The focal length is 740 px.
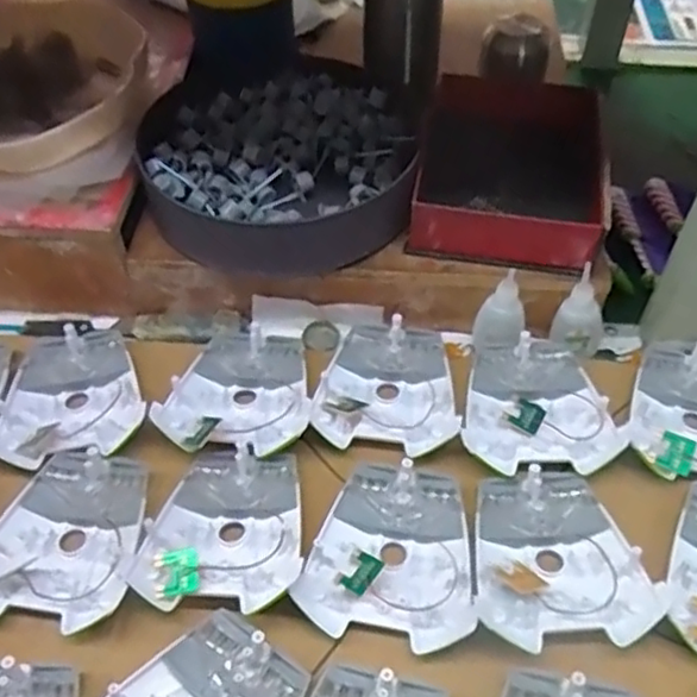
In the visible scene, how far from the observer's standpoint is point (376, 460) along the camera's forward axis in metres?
0.49

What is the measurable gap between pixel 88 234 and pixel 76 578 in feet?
0.77

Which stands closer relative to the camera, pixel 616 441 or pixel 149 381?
pixel 616 441

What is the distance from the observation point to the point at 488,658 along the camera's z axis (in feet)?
1.32

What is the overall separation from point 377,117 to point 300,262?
0.510 ft

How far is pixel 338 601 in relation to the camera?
421 mm

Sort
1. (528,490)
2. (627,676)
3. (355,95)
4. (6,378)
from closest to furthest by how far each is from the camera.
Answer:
(627,676) → (528,490) → (6,378) → (355,95)

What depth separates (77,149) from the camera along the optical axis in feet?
1.76

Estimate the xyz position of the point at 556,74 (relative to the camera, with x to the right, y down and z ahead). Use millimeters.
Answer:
(193, -255, 692)

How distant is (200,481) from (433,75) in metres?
0.39

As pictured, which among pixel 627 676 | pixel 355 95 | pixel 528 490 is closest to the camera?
pixel 627 676

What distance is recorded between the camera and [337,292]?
1.804ft

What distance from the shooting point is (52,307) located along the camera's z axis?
1.927 feet

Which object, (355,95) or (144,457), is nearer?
(144,457)

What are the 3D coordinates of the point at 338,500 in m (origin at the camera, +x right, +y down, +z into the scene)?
(-0.006, 0.094, 0.461)

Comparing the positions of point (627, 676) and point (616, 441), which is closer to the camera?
point (627, 676)

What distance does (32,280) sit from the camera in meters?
0.56

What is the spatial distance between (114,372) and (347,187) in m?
0.22

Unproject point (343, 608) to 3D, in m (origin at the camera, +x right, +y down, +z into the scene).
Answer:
(-0.003, 0.146, 0.419)

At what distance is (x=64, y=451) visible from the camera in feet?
1.58

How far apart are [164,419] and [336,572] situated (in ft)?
0.49

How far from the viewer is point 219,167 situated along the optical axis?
1.851 feet

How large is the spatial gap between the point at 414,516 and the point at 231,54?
408mm
